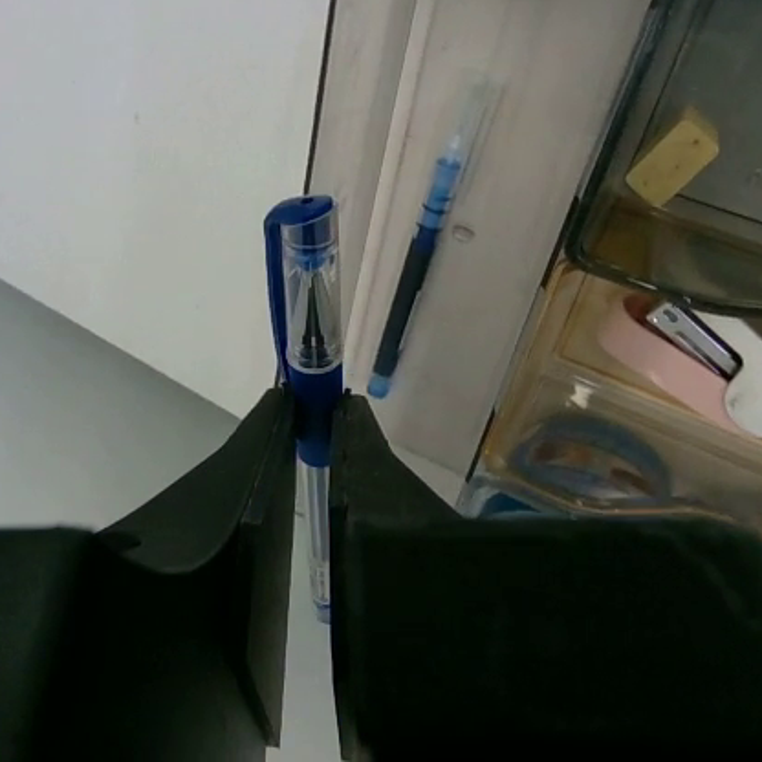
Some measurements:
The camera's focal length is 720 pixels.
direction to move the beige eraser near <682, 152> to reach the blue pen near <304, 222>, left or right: left
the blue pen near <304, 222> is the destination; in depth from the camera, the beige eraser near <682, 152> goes closer
